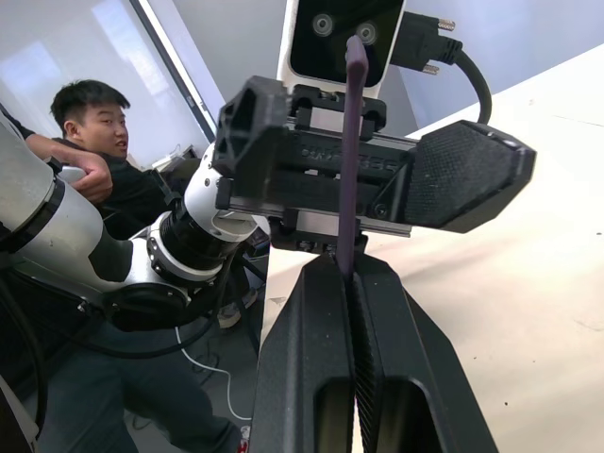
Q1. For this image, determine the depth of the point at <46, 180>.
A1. 0.240 metres, roughly.

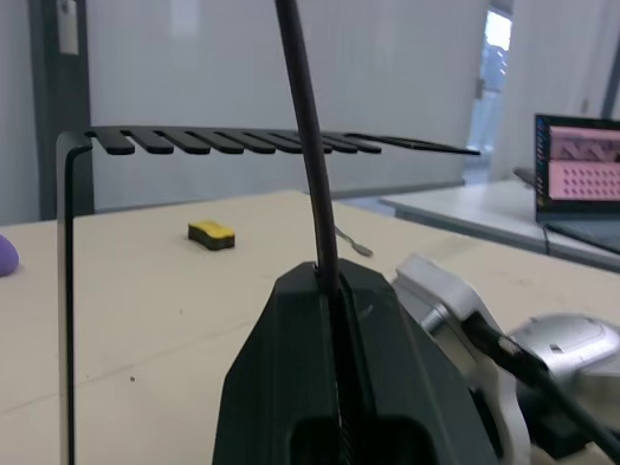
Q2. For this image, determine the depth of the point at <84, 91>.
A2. 0.751 metres, roughly.

